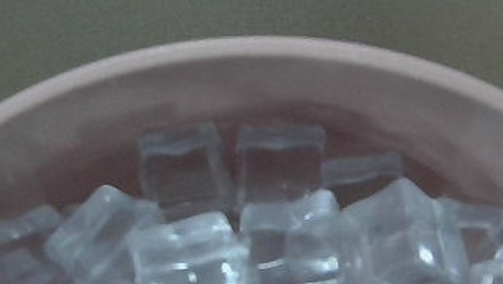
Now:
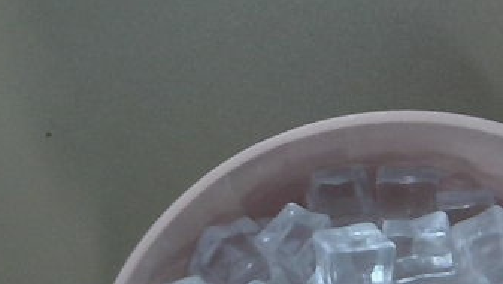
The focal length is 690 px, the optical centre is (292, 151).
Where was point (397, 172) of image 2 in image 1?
[266, 133]
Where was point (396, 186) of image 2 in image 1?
[264, 153]
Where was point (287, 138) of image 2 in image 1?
[60, 86]
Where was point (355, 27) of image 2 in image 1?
out of view
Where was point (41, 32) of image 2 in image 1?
out of view
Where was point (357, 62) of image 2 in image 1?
out of view
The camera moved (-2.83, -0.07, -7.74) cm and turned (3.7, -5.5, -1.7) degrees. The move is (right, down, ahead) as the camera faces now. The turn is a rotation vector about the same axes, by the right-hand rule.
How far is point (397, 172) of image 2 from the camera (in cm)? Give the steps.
Same point in image 1: (266, 133)
Lens distortion: small
With the camera's turn undone = (266, 133) rotated by (-3.7, 5.5, 1.7) degrees = (332, 178)
Parallax in x = 332 - 397 = -65 px
Pixels from centre = 332 - 292 = 40 px
Depth = (focal length × move right - pixels from centre × move ahead) / parallax = (690 × (-2.83) - 40 × (-7.74)) / (-65) = (-1952.7 - (-309.6)) / (-65) = -1643.1 / (-65) = 25.3 cm
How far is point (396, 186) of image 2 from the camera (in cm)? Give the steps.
Same point in image 1: (264, 153)
Lens distortion: small
With the camera's turn undone = (264, 153) rotated by (-3.7, 5.5, 1.7) degrees = (330, 198)
Parallax in x = 330 - 396 = -66 px
Pixels from centre = 330 - 292 = 38 px
Depth = (focal length × move right - pixels from centre × move ahead) / parallax = (690 × (-2.83) - 38 × (-7.74)) / (-66) = (-1952.7 - (-294.12)) / (-66) = -1658.58 / (-66) = 25.1 cm
